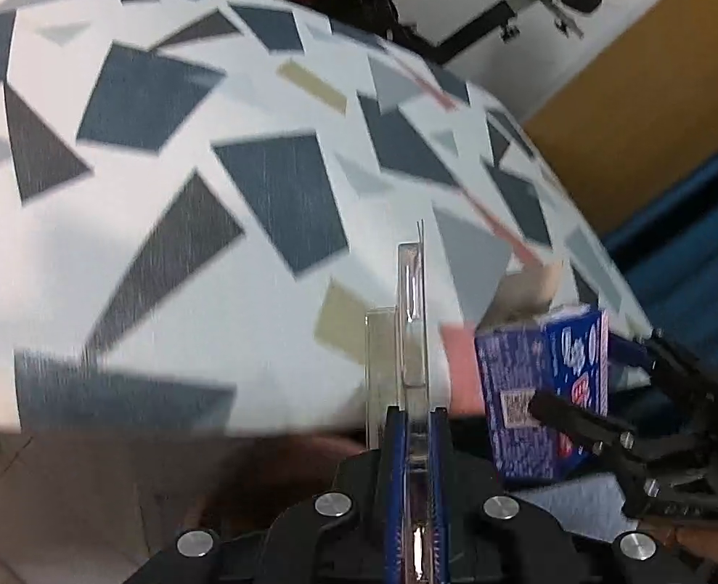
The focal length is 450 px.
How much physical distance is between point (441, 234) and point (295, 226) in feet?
0.49

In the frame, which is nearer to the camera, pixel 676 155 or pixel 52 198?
pixel 52 198

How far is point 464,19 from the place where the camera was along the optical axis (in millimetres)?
1194

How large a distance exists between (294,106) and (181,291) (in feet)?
0.78

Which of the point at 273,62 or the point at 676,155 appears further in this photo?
the point at 676,155

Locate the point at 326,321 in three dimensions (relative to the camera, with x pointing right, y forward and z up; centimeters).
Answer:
(-2.1, 27.9, -1.8)

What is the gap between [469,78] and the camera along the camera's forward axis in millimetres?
1294

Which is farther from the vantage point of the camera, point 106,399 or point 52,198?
point 52,198

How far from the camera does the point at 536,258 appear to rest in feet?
1.57

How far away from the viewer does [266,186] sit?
31.7cm

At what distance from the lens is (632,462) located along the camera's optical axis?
155 millimetres

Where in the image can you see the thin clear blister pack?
[410,344]

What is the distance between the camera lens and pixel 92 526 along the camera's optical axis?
19.21 inches

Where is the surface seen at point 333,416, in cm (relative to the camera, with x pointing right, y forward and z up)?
(-1.6, 25.2, -7.2)

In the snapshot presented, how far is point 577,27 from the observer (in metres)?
0.87

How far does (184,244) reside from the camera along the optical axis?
10.00 inches

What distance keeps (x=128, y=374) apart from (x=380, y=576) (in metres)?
0.18

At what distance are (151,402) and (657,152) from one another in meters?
0.90
